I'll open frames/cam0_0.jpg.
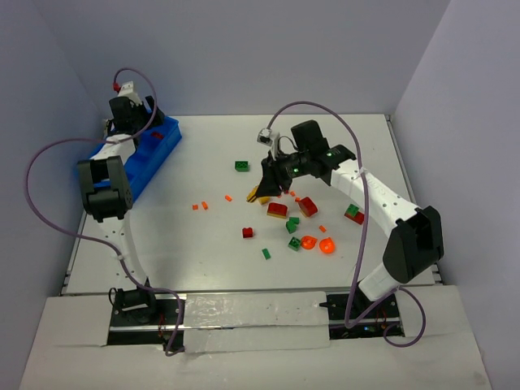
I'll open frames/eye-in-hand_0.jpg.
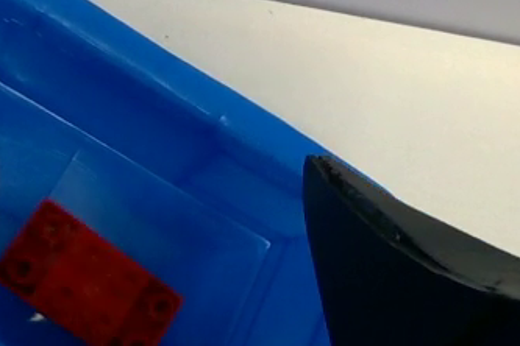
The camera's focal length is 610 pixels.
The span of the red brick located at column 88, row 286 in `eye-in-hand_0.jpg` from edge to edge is 3.2 cm.
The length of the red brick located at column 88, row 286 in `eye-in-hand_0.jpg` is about 6.1 cm.
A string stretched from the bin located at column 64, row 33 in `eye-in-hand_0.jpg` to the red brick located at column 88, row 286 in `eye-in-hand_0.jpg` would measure 9.0 cm.
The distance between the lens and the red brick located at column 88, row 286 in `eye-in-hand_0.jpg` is 21.1 cm.
